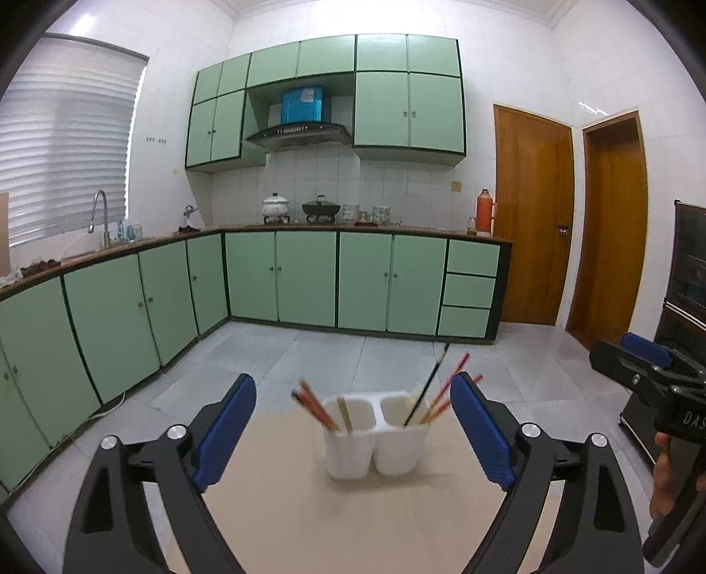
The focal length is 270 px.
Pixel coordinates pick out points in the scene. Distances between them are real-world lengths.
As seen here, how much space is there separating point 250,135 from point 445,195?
1.715 m

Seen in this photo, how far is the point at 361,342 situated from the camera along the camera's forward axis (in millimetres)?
1883

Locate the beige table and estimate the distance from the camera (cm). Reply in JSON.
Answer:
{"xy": [353, 521], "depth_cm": 27.8}

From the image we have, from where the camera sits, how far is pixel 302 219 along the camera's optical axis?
2.309 meters

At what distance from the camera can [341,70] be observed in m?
1.450

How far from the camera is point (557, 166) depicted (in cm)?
172.0

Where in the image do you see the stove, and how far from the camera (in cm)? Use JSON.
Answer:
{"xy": [321, 218], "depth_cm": 203.8}

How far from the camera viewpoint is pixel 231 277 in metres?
2.016

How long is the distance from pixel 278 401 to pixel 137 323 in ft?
2.909

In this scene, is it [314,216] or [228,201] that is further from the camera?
[228,201]

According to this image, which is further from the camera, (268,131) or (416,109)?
(268,131)

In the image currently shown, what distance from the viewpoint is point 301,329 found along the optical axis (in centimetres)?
206.5

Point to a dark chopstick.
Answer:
(426,388)

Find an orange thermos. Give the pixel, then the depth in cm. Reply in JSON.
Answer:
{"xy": [484, 211], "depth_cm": 170.7}

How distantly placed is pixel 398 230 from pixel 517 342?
1.314m

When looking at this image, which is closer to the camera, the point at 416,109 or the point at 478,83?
the point at 416,109

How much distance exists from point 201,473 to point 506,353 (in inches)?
80.52

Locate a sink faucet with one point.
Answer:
(106, 228)

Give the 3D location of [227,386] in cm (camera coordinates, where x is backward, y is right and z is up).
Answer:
(-131.5, -68.8, -47.0)

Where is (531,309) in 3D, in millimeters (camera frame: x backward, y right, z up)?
(-2198, 1717, -88)

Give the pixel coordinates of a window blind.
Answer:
(66, 141)

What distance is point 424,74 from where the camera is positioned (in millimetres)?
1371

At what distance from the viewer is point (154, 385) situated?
3.915ft
